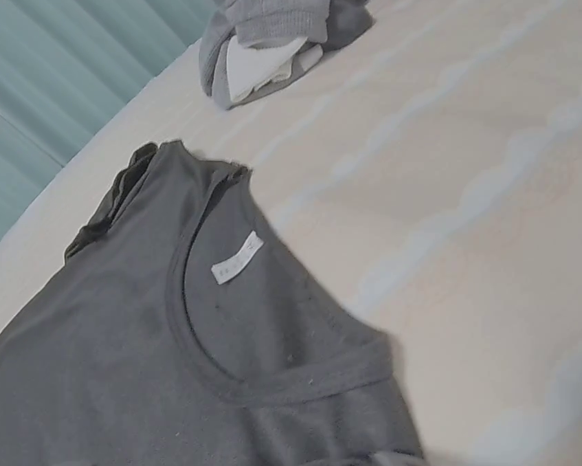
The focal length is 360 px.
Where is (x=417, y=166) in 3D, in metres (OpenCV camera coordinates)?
(0.062, -0.033, 0.173)

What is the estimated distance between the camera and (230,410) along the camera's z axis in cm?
13.1

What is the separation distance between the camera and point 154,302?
0.693 ft

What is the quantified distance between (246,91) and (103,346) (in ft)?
0.878

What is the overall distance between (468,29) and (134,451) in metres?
0.333

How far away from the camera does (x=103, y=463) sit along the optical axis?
144 mm

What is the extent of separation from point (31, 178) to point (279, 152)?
5.545 ft

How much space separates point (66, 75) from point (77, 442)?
5.169ft

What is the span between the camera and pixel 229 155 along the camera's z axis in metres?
0.297

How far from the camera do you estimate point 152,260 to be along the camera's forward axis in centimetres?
24.8

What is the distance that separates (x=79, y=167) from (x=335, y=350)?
36.71 inches

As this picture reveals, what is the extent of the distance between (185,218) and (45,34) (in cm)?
150.2

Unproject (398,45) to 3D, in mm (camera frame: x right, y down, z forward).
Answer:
(87, -148, 268)

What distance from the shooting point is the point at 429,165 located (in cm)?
16.9

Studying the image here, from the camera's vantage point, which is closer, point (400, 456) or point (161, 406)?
point (400, 456)

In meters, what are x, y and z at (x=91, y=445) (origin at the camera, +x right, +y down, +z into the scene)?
(-0.111, 0.120, 0.158)

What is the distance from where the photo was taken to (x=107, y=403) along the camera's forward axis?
17.4cm

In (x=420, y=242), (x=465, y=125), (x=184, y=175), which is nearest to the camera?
(x=420, y=242)

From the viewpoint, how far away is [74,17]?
1.156m

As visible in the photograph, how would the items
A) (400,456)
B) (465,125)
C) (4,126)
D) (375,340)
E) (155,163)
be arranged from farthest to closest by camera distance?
(4,126)
(155,163)
(465,125)
(375,340)
(400,456)

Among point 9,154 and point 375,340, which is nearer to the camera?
point 375,340

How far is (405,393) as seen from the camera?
0.108 meters

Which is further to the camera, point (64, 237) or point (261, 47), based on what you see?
point (64, 237)
